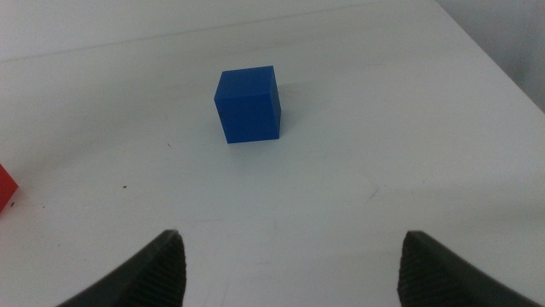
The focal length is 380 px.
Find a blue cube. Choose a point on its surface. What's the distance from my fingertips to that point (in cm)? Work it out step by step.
Where the fingertips would meet: pixel (290, 259), depth: about 11.9 cm
Blue cube: pixel (247, 99), depth: about 33.4 cm
Forward = object depth - fingertip depth = 33.4 - 11.9 = 21.5 cm
Right of the fingertips: about -2.4 cm
Down from the fingertips: about -8.1 cm
Straight-line distance = sqrt(forward^2 + right^2 + down^2) = sqrt(21.5^2 + (-2.4)^2 + (-8.1)^2) = 23.1 cm
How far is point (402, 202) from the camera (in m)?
0.276
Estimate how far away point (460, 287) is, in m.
0.084
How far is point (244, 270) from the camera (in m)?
0.254
